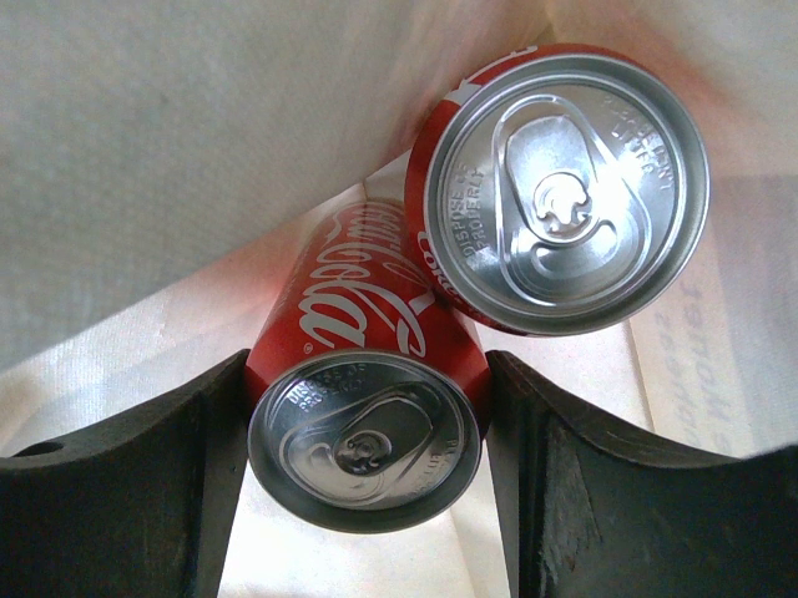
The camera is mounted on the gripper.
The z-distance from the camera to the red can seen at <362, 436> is 0.110 m.
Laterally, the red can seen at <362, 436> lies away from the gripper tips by 0.001 m to the left.
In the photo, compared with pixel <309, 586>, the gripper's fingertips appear higher.
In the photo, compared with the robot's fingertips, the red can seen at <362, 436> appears lower.
